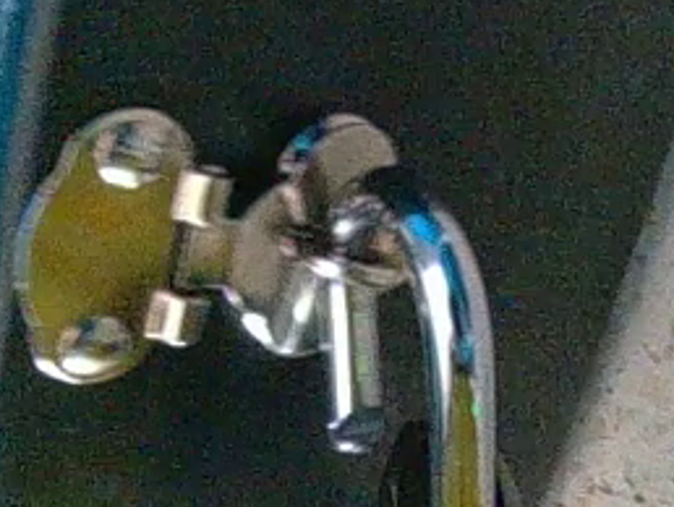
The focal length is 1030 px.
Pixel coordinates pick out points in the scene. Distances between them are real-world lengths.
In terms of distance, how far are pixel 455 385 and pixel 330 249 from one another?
17 mm

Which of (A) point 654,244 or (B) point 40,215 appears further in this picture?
(A) point 654,244

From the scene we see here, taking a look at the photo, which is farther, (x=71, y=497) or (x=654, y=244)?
(x=654, y=244)

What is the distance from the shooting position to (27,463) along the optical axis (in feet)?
0.291

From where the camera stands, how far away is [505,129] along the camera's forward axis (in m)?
0.109

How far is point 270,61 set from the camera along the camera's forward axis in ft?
0.282

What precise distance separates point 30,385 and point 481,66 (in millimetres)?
52

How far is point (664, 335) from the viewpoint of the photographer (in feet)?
0.457

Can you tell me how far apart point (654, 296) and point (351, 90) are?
0.068m

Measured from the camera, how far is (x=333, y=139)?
0.089m

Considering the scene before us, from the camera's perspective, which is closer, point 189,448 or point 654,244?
point 189,448

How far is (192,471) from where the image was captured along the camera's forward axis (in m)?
0.099

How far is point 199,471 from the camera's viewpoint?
100 mm

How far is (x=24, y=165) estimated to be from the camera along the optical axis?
79mm

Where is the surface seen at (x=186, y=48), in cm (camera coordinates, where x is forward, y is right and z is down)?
(8.1, -1.1, -1.6)

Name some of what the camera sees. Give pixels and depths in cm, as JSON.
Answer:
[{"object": "brass hasp plate", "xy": [100, 254], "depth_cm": 8.3}, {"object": "padlock", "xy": [442, 424], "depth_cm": 7.7}]

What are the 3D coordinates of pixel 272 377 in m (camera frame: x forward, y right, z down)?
(0.100, -0.006, 0.012)
